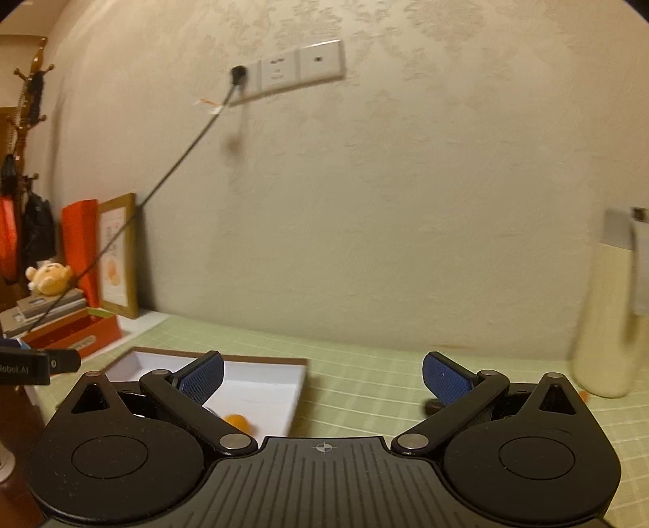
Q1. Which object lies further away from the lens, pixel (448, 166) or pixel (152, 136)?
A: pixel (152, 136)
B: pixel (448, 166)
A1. A

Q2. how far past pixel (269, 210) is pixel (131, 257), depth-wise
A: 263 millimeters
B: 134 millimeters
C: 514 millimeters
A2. B

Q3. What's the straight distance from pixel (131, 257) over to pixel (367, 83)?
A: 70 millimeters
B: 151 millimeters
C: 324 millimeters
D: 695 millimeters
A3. D

